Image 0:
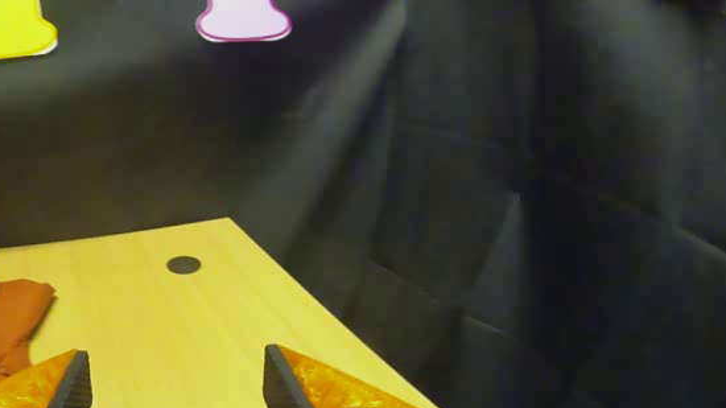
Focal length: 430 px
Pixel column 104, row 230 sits 638 mm from the camera.
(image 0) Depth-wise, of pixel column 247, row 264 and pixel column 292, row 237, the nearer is pixel column 247, row 264.
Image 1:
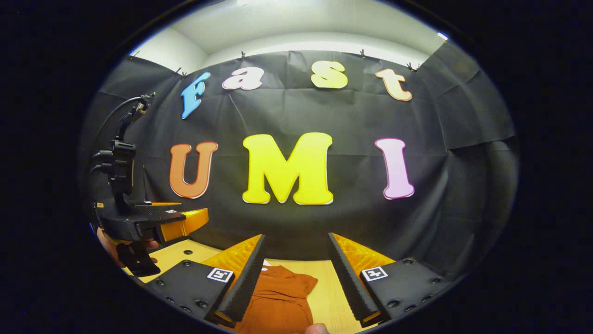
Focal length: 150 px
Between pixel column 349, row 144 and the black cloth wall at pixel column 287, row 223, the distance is 434 mm.
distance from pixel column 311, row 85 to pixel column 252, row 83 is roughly 314 mm
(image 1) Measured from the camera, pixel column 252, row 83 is 639 mm away.
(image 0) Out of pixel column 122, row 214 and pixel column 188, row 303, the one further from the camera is pixel column 122, row 214.
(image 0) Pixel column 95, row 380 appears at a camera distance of 349 mm.
